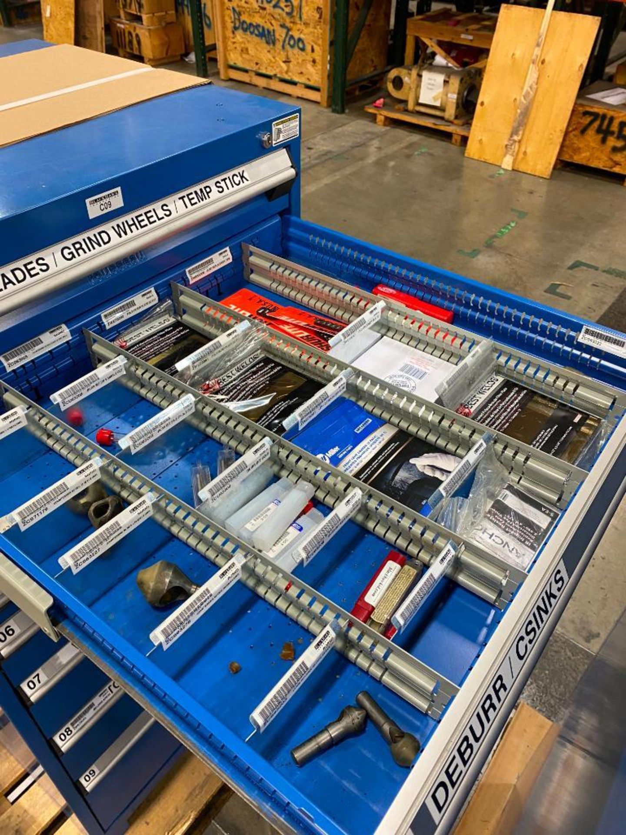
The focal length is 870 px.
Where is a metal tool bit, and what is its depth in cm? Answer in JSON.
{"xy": [391, 731], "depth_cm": 90.6}
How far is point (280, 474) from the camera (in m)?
1.138
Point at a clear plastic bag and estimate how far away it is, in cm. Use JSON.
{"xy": [500, 515], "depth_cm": 107.9}
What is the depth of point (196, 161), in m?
1.345
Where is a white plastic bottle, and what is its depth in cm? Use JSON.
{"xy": [239, 494], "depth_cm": 110.0}
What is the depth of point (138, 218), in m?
1.288
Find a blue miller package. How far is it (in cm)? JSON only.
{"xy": [378, 452], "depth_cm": 117.4}
